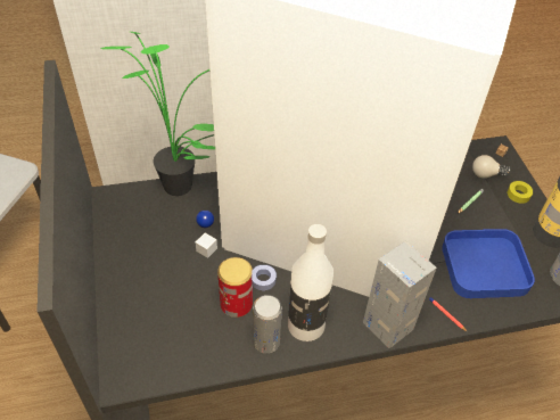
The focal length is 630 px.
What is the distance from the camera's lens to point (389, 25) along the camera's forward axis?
0.865m

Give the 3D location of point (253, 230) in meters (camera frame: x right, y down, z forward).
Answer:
(-0.055, 0.043, 1.302)

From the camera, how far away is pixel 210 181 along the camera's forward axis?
1528 mm

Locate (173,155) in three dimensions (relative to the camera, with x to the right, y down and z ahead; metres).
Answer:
(-0.240, -0.123, 1.438)

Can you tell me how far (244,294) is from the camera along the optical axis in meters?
1.220

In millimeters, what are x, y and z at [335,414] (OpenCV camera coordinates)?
(188, 702, 2121)

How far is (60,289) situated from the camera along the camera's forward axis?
37.80 inches

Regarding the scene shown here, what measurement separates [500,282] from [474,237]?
129mm

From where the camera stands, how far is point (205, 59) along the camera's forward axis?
67.01 inches

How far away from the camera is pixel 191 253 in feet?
4.538

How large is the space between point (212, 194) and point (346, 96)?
24.00 inches

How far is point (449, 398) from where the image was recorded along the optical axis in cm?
216.8

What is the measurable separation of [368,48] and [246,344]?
0.632 meters

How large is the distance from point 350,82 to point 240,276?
1.452 feet

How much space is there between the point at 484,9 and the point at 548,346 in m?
1.781

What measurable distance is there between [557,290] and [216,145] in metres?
0.802

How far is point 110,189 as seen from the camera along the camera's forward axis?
1.501m

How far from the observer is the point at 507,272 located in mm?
1365
